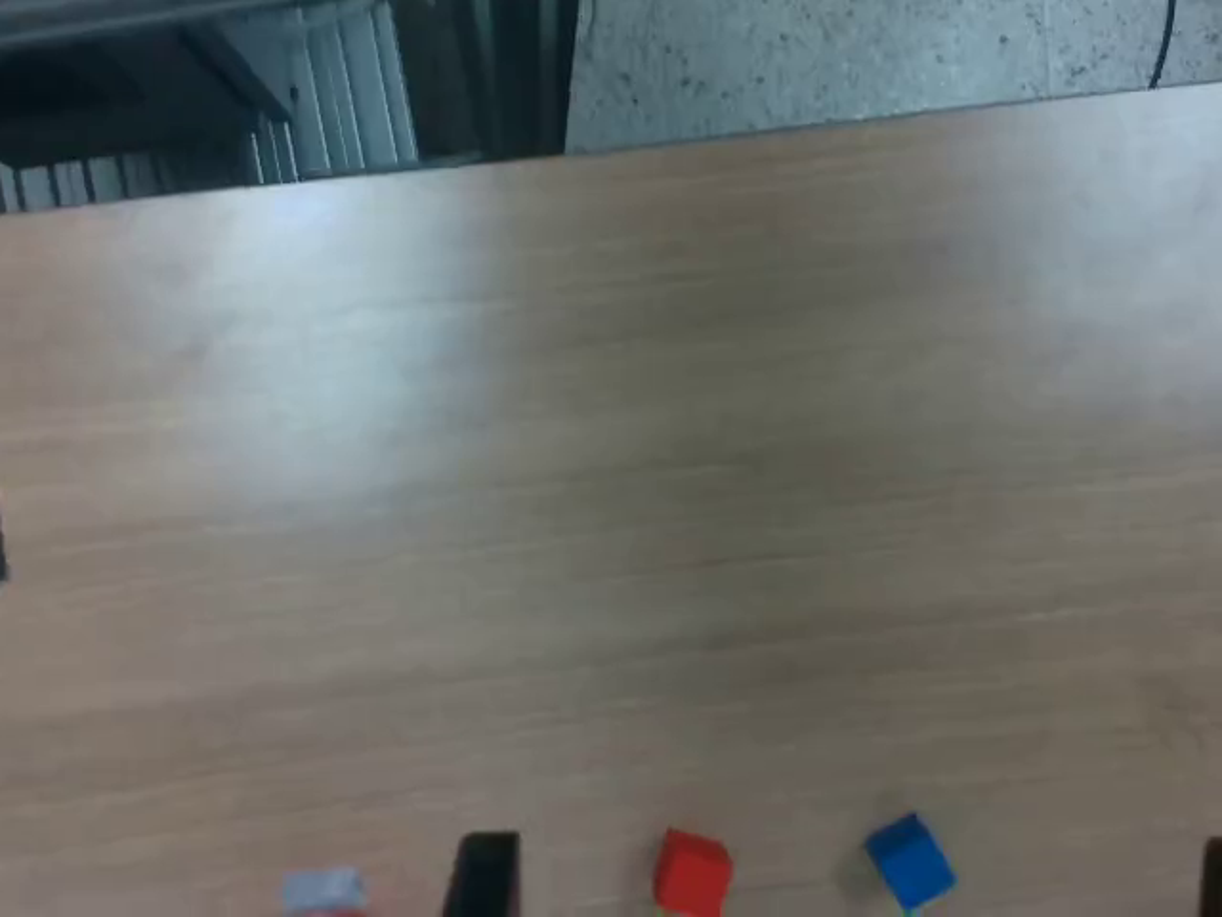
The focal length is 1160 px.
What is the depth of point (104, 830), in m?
0.496
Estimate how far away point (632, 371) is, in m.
0.502
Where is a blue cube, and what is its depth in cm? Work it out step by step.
Position in the image: (909, 860)
Edge pixels: (884, 877), (937, 847)
Span in the image = sqrt((937 - 884)^2 + (877 - 847)^2) = 61 px
Actual span ≈ 2.6 cm
Depth = focal length * actual span / span in the image = 1160 * 2.6 / 61 = 49.4 cm
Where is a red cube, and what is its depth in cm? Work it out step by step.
Position in the image: (694, 874)
Edge pixels: (658, 866), (728, 885)
Span in the image = sqrt((728 - 658)^2 + (885 - 866)^2) = 73 px
Actual span ≈ 3.0 cm
Depth = focal length * actual span / span in the image = 1160 * 3.0 / 73 = 47.7 cm
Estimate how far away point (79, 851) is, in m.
0.496
